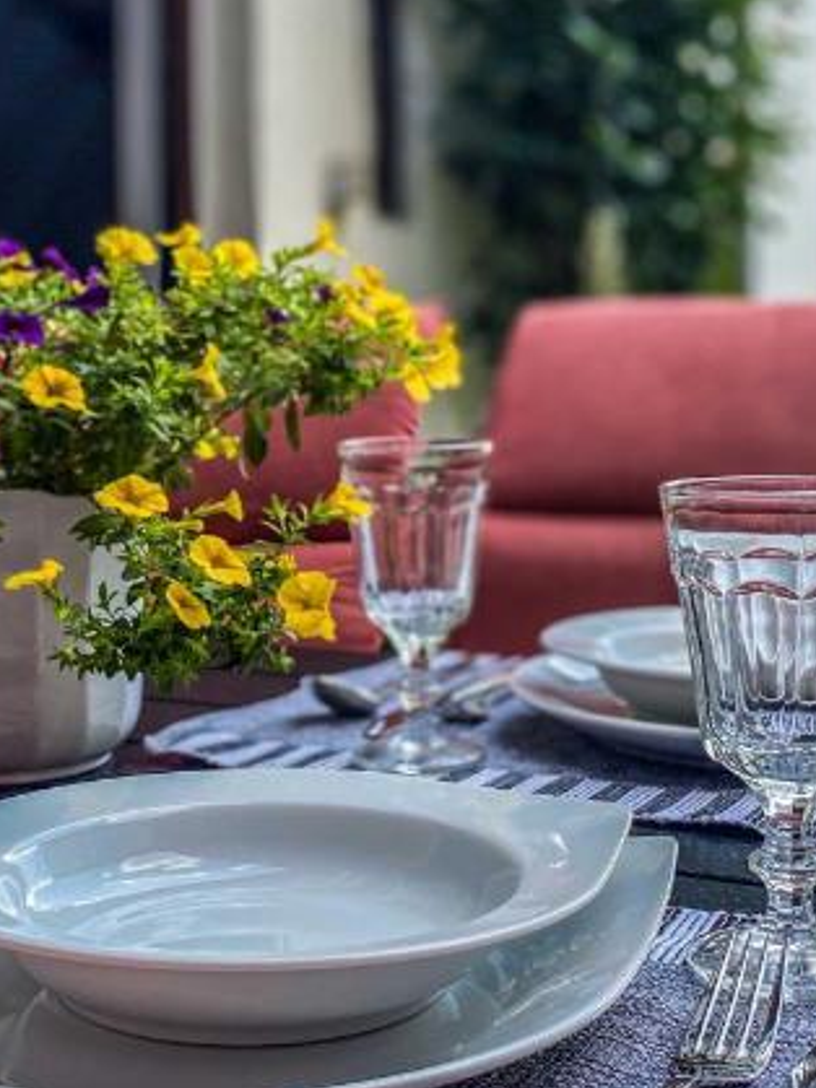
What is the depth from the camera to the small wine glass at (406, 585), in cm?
100.6
